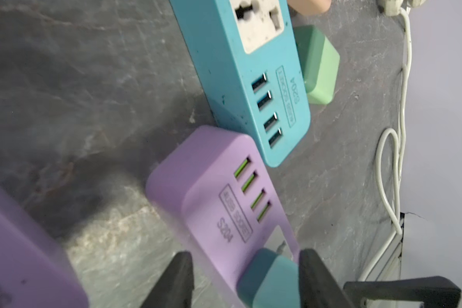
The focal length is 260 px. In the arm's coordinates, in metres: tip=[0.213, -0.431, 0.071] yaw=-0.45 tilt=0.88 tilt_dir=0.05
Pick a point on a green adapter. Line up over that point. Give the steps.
Green adapter: pixel (318, 55)
Spot straight below the gripper: (192, 240)
Error right in the picture ≈ 0.100 m
Error up in the picture ≈ 0.082 m
Picture right, in the arm's axes = (cos(yaw), sin(yaw)) = (cos(-0.45), sin(-0.45)) = (0.900, -0.435)
Picture up, in the arm's axes = (-sin(yaw), cos(yaw)) = (0.435, 0.900)
Move = error right * picture right + error up * picture up = 0.100 * (0.900, -0.435) + 0.082 * (0.435, 0.900) = (0.126, 0.030) m
Target = tip + move = (0.213, -0.431) + (0.126, 0.030) = (0.339, -0.401) m
Length of the move = sqrt(0.126^2 + 0.030^2) = 0.130 m
Lined up already (within 0.02 m)? 0.130 >= 0.02, so no
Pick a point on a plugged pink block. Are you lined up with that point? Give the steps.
Plugged pink block: pixel (211, 212)
Spot straight below the gripper: (192, 240)
Error right in the picture ≈ 0.007 m
Error up in the picture ≈ 0.010 m
Picture right, in the arm's axes = (cos(yaw), sin(yaw)) = (cos(-0.45), sin(-0.45)) = (0.900, -0.435)
Picture up, in the arm's axes = (-sin(yaw), cos(yaw)) = (0.435, 0.900)
Move = error right * picture right + error up * picture up = 0.007 * (0.900, -0.435) + 0.010 * (0.435, 0.900) = (0.011, 0.006) m
Target = tip + move = (0.213, -0.431) + (0.011, 0.006) = (0.224, -0.425) m
Length of the move = sqrt(0.011^2 + 0.006^2) = 0.013 m
Lined up (within 0.02 m)? 0.013 < 0.02, so yes
